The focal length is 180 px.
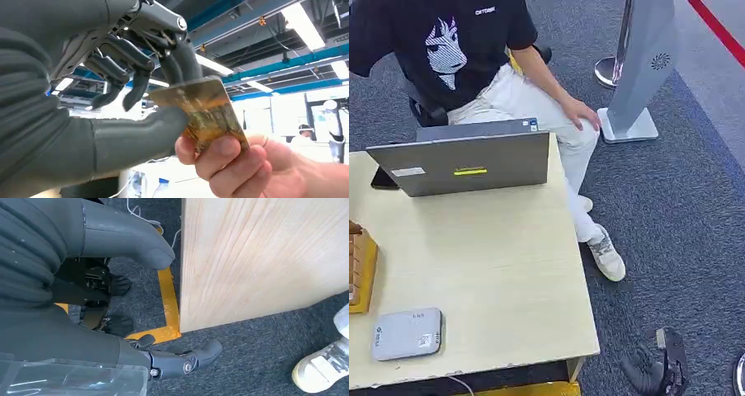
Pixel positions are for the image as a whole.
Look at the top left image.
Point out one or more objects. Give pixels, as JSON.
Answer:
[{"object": "golden card", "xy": [206, 112]}]

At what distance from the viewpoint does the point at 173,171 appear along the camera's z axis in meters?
0.39

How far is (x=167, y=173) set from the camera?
1.289ft
